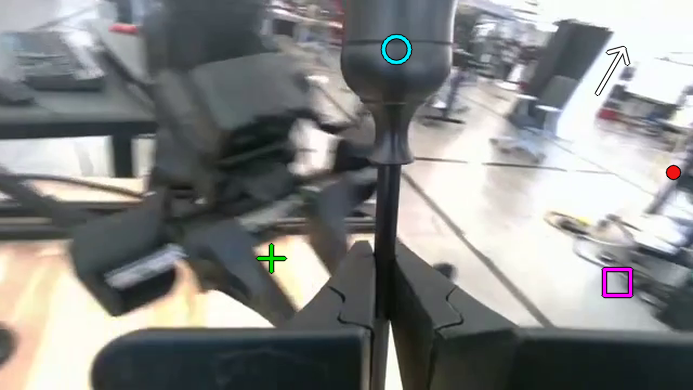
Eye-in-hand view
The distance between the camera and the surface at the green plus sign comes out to 0.6 m.
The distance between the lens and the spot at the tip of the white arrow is 4.6 m.
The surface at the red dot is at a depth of 2.9 m.
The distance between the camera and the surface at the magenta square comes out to 2.5 m.
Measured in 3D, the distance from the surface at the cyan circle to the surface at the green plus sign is 0.5 m.
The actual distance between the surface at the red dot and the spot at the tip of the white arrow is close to 2.6 m.
